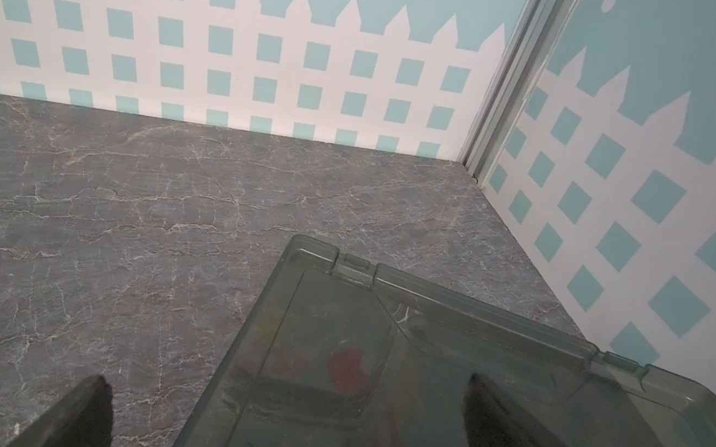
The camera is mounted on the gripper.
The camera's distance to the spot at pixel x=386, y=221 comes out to 373 mm.
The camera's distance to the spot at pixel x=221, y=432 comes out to 191 mm.
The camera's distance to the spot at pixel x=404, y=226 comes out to 377 mm.
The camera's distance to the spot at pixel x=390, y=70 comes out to 470 mm.
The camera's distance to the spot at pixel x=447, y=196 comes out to 440 mm.
